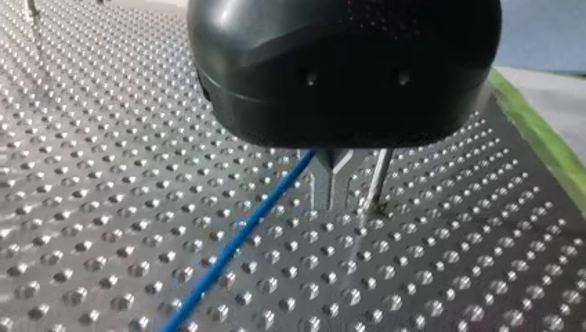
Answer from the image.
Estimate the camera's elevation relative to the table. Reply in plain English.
The camera is 150 millimetres above the table.
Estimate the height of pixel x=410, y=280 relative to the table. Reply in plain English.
Pixel x=410, y=280 is 0 millimetres above the table.
